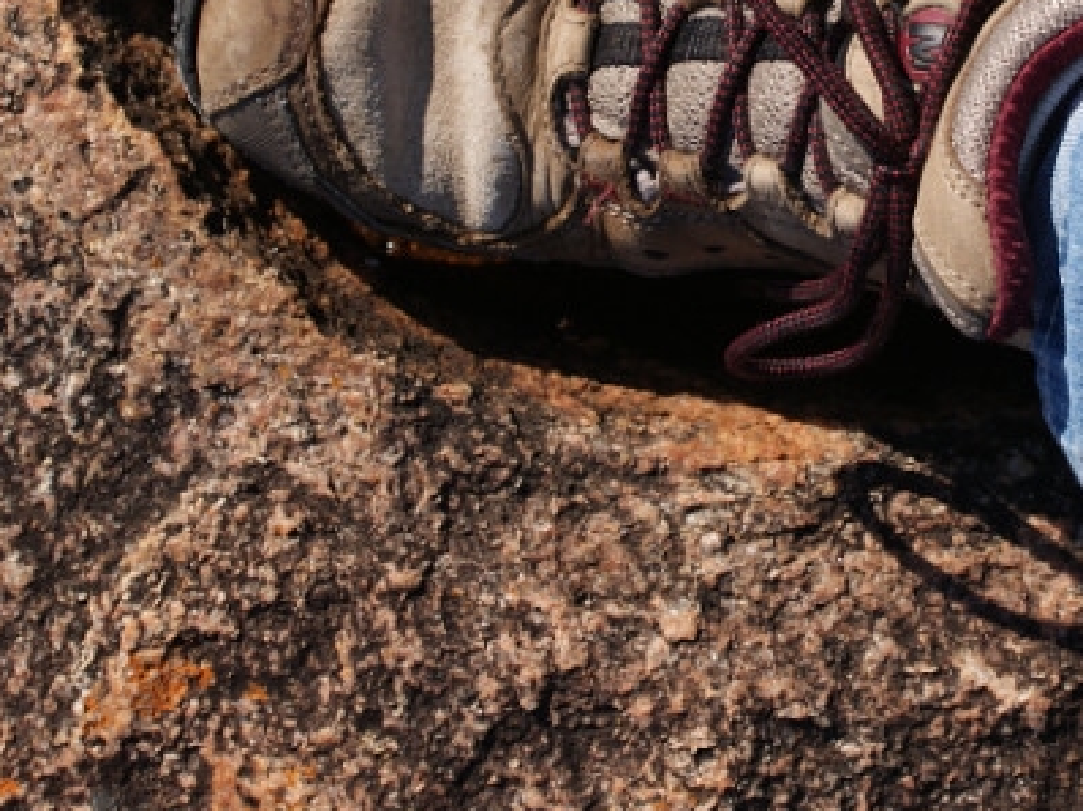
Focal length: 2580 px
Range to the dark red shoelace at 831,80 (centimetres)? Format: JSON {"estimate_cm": 48.7}
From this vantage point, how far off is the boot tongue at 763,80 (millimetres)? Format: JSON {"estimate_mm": 515}
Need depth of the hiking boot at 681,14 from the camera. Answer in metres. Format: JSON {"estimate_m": 0.531}
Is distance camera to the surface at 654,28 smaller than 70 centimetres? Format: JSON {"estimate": true}
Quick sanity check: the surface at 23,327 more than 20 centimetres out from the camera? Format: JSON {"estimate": true}
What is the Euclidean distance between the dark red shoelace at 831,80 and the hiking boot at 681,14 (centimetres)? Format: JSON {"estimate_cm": 5.6}
